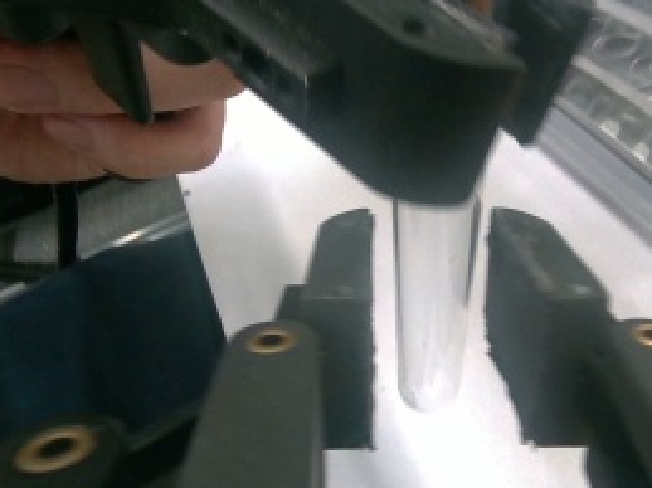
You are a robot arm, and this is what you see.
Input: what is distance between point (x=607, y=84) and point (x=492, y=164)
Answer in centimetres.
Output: 6.2
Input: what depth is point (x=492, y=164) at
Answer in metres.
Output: 0.258
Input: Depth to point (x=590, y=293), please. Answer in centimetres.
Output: 6.8
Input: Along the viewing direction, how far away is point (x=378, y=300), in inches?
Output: 8.8
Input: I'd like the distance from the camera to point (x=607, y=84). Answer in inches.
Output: 8.6
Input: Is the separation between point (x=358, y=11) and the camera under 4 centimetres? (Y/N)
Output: N.
